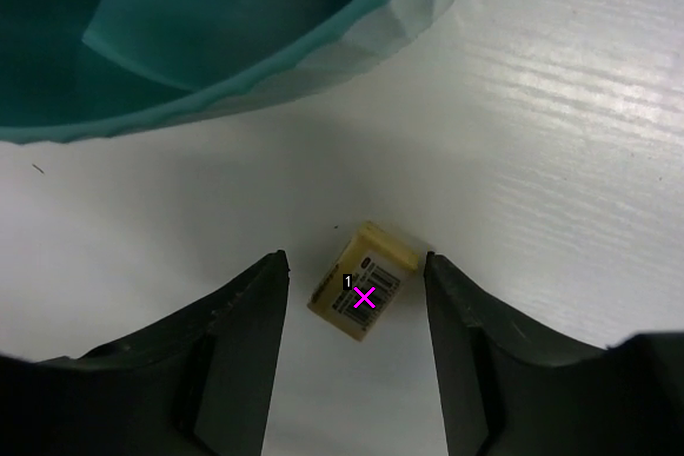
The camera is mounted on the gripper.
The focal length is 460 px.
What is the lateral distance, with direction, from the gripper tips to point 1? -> Right 3 mm
